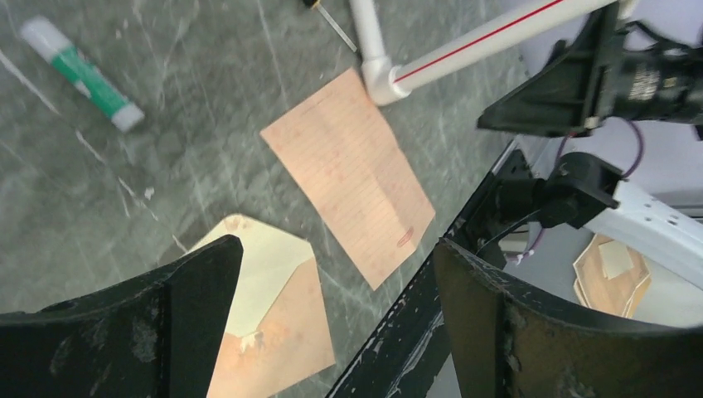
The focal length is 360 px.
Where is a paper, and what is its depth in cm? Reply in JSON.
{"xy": [330, 138], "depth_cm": 37.4}
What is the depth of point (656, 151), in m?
0.63
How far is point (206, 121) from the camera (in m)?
0.30
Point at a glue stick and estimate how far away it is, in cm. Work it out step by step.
Pixel: (47, 41)
Edges: (71, 83), (90, 63)
Size in pixels = sqrt((90 - 71)^2 + (83 - 63)^2) = 28 px
True size ≈ 1.8 cm
Distance from the camera = focal length * true size / size in pixels = 360 * 1.8 / 28 = 23.1 cm
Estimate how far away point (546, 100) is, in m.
0.30
